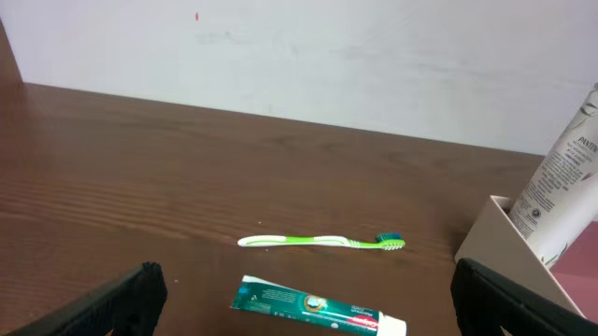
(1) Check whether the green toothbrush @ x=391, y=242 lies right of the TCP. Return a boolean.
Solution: True
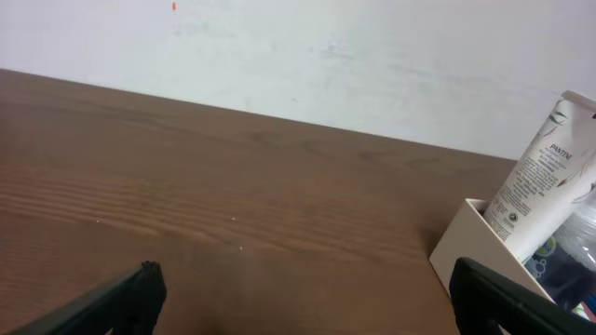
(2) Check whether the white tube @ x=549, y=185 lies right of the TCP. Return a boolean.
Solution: True
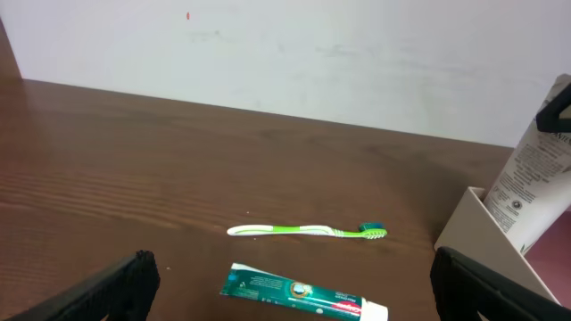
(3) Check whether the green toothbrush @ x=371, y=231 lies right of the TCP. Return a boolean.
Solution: True
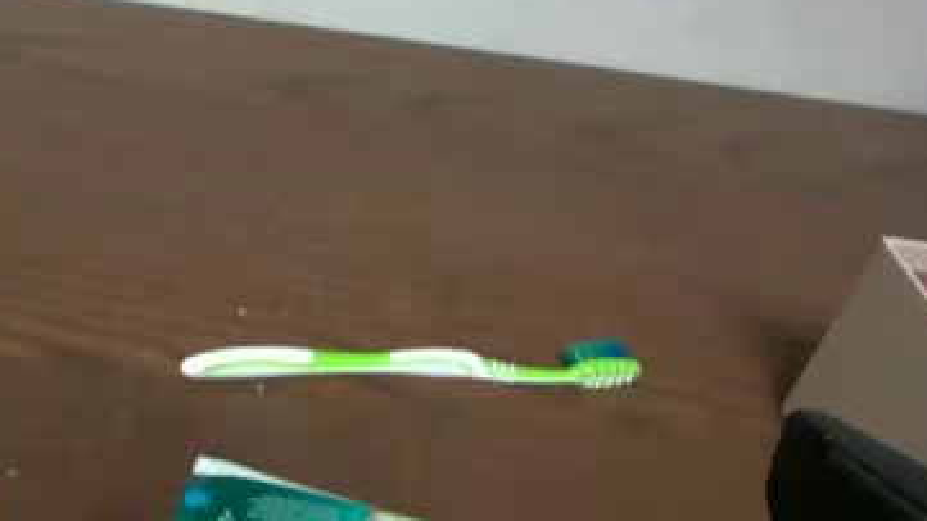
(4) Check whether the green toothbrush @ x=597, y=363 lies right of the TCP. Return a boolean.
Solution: True
